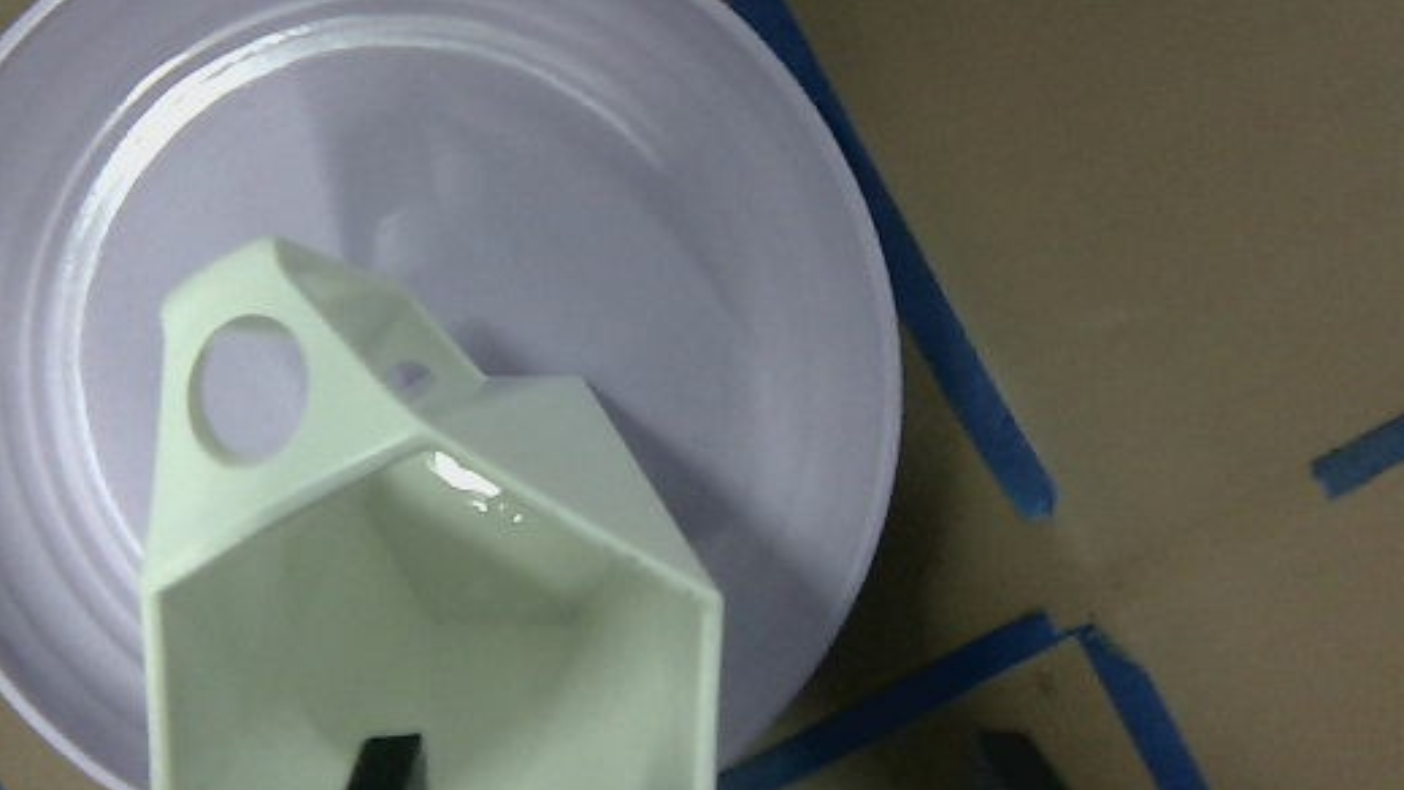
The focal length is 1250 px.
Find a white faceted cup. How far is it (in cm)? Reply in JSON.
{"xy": [526, 677], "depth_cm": 25.2}
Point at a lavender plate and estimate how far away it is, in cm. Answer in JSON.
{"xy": [553, 160], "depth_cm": 25.6}
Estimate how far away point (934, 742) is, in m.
0.280
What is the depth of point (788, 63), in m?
0.255
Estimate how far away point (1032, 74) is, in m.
0.255
